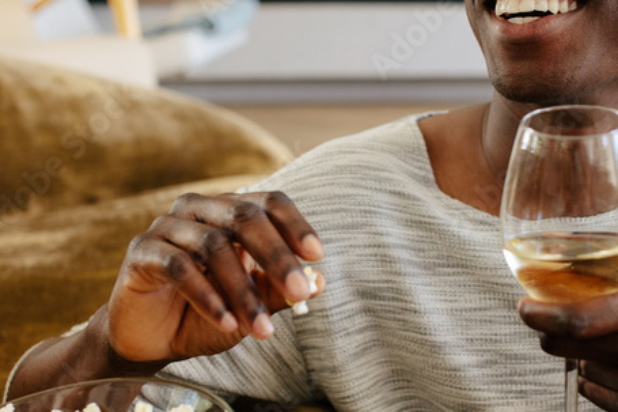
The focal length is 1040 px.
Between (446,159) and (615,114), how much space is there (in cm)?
34

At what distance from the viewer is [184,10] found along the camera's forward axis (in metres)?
4.26

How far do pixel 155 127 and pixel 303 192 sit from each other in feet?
3.15

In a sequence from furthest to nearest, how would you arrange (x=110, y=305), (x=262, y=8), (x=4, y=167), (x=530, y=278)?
(x=262, y=8) > (x=4, y=167) > (x=110, y=305) > (x=530, y=278)

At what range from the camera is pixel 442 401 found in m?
0.95

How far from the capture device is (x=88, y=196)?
185 cm

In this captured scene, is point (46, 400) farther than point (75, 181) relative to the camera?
No

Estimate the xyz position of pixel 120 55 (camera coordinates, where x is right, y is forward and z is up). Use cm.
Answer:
(-60, 334, 48)

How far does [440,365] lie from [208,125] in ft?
3.50

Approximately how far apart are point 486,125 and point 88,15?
3840mm

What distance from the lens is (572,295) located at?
0.69 meters

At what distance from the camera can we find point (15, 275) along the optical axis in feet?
4.65

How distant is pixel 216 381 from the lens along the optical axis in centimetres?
92

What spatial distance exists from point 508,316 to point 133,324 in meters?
0.33

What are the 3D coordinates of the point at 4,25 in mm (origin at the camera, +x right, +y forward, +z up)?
(-1068, 3709, 636)

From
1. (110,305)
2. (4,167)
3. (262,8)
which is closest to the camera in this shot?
(110,305)

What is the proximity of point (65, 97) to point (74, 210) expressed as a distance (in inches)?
9.2

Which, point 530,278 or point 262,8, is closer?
point 530,278

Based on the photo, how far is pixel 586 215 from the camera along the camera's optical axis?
0.67 m

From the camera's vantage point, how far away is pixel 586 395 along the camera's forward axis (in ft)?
2.42

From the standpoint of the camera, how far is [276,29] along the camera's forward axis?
204 inches

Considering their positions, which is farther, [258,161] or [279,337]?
[258,161]

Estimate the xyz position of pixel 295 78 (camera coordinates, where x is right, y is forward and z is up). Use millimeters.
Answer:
(-67, 5270, 647)
